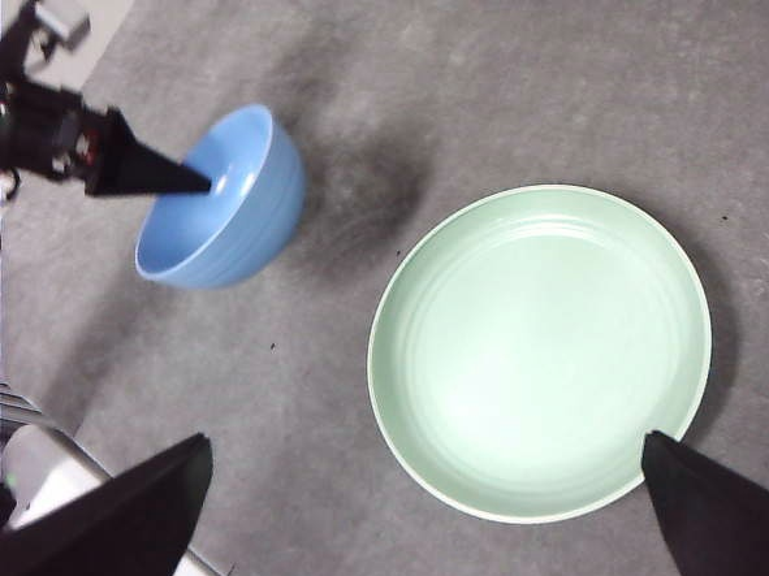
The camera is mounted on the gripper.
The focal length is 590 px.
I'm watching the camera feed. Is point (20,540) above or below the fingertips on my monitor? below
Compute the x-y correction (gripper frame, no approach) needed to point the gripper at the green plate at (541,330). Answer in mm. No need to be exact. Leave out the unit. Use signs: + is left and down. -69, +68
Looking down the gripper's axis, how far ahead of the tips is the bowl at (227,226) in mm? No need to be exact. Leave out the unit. 217
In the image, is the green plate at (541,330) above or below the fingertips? above
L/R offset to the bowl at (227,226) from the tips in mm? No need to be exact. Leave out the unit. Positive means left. +111
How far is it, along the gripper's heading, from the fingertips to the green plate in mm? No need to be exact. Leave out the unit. 222
